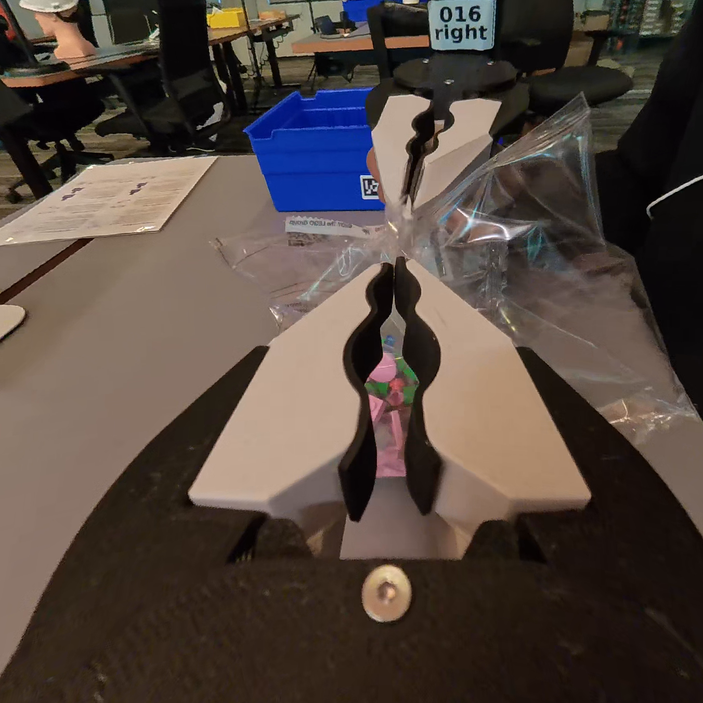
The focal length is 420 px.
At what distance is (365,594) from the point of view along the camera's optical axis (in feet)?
0.177

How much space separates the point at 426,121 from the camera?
20.8 cm

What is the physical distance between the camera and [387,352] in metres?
0.176

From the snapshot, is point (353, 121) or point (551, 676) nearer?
point (551, 676)

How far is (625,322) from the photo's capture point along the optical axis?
1.024 ft

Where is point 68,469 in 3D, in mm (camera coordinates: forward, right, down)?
(283, -169, 69)

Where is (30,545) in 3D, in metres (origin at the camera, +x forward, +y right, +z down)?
(0.251, -0.166, 0.099)

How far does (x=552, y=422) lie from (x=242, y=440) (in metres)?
0.056

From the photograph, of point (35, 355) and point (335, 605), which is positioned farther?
point (35, 355)

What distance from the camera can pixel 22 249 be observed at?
20.70 inches

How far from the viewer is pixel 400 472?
0.790ft

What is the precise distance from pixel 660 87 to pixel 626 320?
191 mm

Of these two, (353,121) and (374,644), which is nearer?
(374,644)

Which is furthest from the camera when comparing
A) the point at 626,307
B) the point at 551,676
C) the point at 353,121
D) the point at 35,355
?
the point at 353,121

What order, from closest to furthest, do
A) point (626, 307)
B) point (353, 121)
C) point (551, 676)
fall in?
point (551, 676)
point (626, 307)
point (353, 121)

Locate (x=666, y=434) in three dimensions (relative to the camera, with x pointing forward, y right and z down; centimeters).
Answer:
(23.9, 19.0, 5.0)

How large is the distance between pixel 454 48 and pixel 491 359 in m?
0.247

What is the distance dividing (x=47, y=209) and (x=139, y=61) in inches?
85.28

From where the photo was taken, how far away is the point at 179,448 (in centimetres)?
7.8

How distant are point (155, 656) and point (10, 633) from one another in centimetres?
23.3

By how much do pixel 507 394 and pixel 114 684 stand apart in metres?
0.069

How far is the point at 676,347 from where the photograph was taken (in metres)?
0.275

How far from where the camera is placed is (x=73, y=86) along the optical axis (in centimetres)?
219.6
